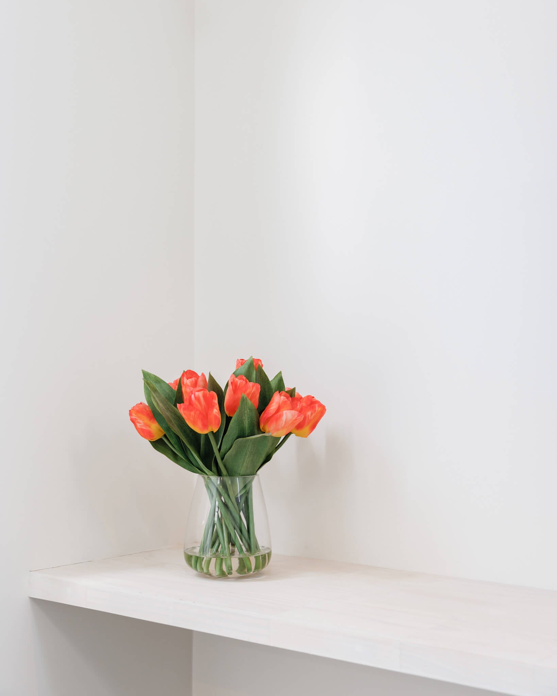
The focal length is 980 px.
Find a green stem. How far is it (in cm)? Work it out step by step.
Location: (217, 453)
Edges: (209, 431), (225, 475)
Span in the image = √((225 - 209)² + (475 - 431)²) = 47 px
Physical span ≈ 7.8 cm
Depth = focal length × physical span / span in the image = 980 × 7.8 / 47 = 162.6 cm
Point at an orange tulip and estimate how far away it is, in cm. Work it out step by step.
Location: (201, 411)
Edges: (191, 390), (212, 431)
Span in the image = √((212 - 191)² + (431 - 390)²) = 46 px
Physical span ≈ 7.4 cm
Depth = focal length × physical span / span in the image = 980 × 7.4 / 46 = 157.7 cm
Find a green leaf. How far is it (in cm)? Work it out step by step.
Location: (172, 413)
Edges: (143, 370), (199, 456)
Span in the image = √((199 - 143)² + (456 - 370)²) = 103 px
Physical span ≈ 17.2 cm
Depth = focal length × physical span / span in the image = 980 × 17.2 / 103 = 163.7 cm
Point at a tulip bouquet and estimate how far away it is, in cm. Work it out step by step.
Location: (225, 447)
Edges: (232, 573), (236, 362)
Span in the image = √((236 - 232)² + (573 - 362)²) = 211 px
Physical span ≈ 35.5 cm
Depth = focal length × physical span / span in the image = 980 × 35.5 / 211 = 164.9 cm
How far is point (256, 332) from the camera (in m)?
1.955
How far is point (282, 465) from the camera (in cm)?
190.0
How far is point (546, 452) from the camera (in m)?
1.594
